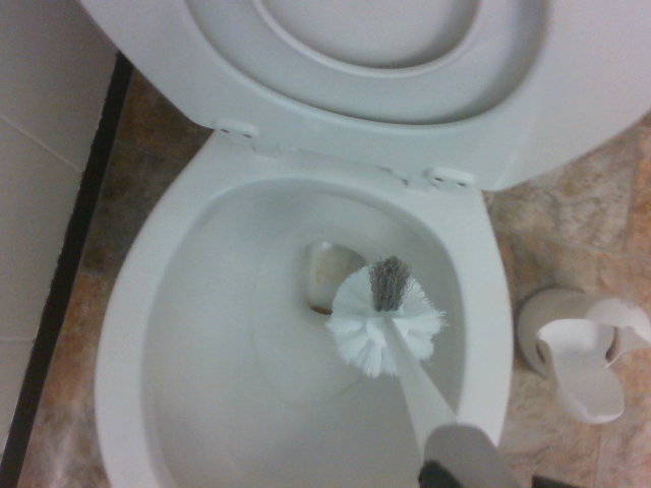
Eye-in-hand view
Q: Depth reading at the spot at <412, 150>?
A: Roughly 479 mm.
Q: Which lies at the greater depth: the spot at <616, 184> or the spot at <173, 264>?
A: The spot at <616, 184> is the farther one.
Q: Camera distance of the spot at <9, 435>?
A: Its depth is about 809 mm.
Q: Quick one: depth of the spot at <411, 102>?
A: Roughly 435 mm from the viewpoint.
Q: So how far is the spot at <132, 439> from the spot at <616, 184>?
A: Around 786 mm.
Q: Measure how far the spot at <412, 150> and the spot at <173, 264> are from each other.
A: About 245 mm, straight-line.
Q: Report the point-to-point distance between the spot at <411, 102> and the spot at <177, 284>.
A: Around 291 mm, point to point.
